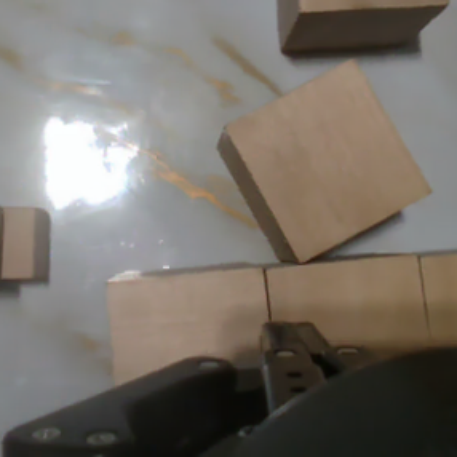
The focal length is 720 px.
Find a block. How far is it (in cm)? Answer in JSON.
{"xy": [313, 152], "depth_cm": 27.7}
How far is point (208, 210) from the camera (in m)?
0.333
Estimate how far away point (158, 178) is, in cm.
33.4
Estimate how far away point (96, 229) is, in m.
0.332
